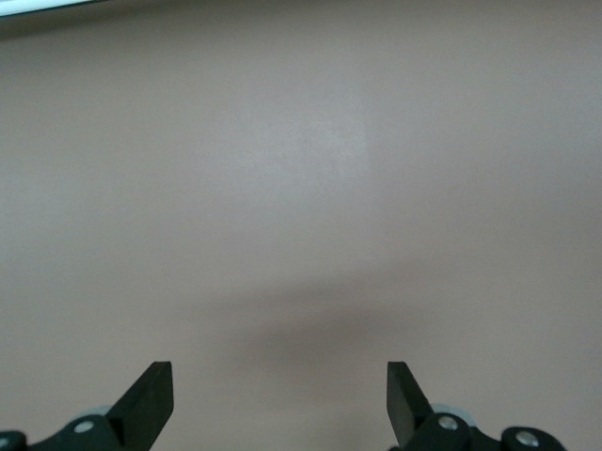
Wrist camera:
So how far away from us is the surface at (x=326, y=361) in this picture? [millimeters]
606
What's the distance from my viewpoint to the surface at (x=215, y=44)? [millimeters]
568
How far from the camera would you say the surface at (x=338, y=17) is? [millimeters]
563
Depth of the surface at (x=169, y=326) from the viewer? [millimeters]
604
Compute the norm of the vector from the surface at (x=215, y=44) to the surface at (x=169, y=326). [millimeters]
461
What is the Euclidean distance between the surface at (x=251, y=77) and the surface at (x=326, y=361)? [millimeters]
476
If I'm looking through this camera, how far away is the surface at (x=242, y=86)? [millimeters]
573
